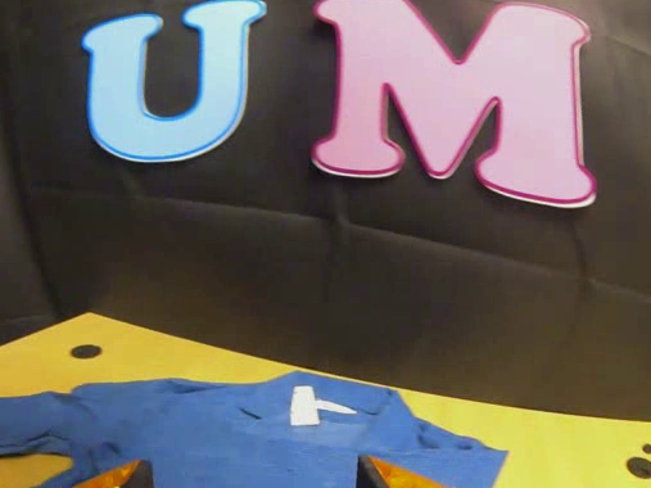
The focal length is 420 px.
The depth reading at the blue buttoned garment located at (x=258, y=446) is 15.1 inches.
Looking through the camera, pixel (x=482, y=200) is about 19.1 inches away.
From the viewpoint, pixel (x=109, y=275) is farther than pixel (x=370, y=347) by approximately 4.3 inches.
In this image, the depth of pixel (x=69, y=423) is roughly 13.8 inches.
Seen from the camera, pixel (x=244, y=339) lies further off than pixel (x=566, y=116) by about 8.0 inches.
